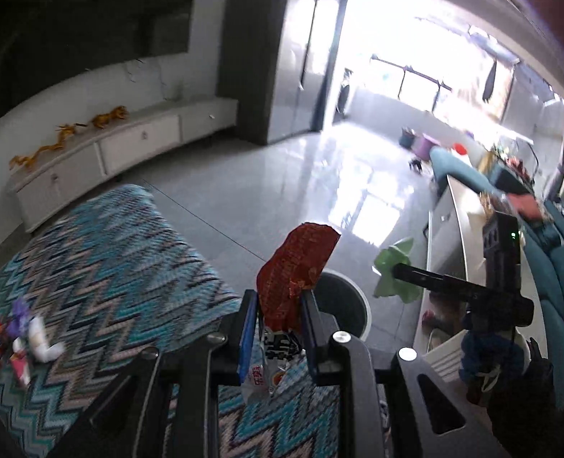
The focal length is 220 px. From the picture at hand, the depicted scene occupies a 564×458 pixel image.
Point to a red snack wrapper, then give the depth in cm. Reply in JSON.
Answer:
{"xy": [296, 262], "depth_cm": 12.7}

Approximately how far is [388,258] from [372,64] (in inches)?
153.19

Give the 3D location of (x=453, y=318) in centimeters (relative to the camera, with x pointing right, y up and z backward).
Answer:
(65.8, -33.3, -60.1)

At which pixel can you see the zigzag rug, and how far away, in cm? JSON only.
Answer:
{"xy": [102, 265], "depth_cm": 24.1}

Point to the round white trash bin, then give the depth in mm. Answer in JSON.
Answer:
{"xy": [354, 298], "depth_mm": 533}

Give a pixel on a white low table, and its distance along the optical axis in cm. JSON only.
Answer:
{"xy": [451, 247], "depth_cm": 67.2}

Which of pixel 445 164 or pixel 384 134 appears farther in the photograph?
pixel 384 134

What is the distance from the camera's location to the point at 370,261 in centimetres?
98.4

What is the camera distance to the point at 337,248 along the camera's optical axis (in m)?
1.019

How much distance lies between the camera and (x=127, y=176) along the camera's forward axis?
1206 millimetres

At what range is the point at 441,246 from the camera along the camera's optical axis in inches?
31.16

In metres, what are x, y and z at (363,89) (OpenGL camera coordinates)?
(1.332, 2.282, -2.893)

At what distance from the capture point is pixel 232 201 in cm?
115.7

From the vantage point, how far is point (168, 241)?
0.980 ft

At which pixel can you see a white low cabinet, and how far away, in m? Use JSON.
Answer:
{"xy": [138, 140], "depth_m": 1.073}

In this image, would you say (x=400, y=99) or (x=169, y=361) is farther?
(x=400, y=99)

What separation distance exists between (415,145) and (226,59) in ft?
9.094

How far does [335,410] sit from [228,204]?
42.00 inches

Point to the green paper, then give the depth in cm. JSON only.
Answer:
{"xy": [393, 269], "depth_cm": 22.3}

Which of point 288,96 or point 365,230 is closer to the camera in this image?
point 365,230

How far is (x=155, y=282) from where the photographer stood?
0.246 metres

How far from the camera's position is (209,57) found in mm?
1381

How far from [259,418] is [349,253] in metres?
0.919
